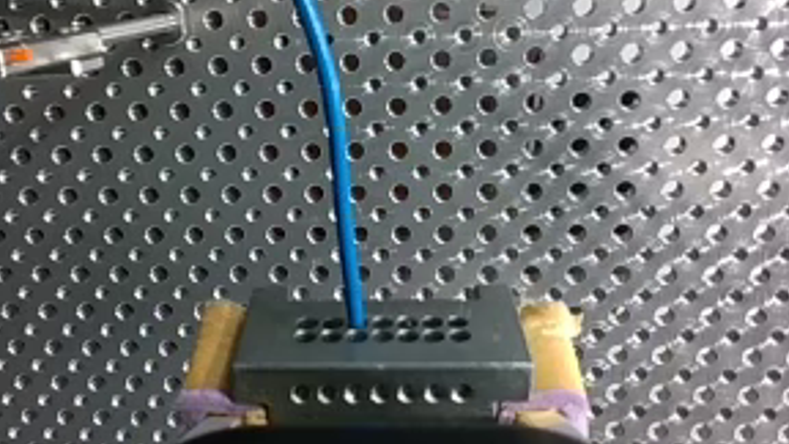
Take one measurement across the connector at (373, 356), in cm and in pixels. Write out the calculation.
Real span ≈ 4.0 cm
Opposite edges: (233, 358), (526, 354)
Apparent span = √((526 - 233)² + (358 - 354)²) = 293 px
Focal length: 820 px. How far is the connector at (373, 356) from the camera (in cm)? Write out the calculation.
Distance = focal length · real span / apparent span = 820 · 4.0 / 293 = 11.2 cm
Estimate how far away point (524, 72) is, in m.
0.357
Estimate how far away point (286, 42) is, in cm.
36.9
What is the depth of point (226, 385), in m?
0.114
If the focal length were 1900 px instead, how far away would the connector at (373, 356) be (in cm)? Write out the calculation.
Distance = focal length · real span / apparent span = 1900 · 4.0 / 293 = 25.9 cm
